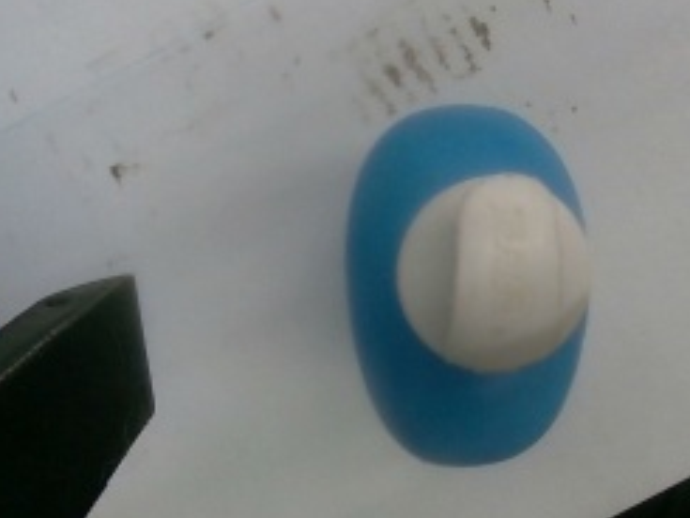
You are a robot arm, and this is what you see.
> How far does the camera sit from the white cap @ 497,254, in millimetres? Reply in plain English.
In this image, the depth of the white cap @ 497,254 is roughly 92mm.
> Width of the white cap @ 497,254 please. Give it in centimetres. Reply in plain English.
To grasp the white cap @ 497,254, the gripper must open about 3.1cm.
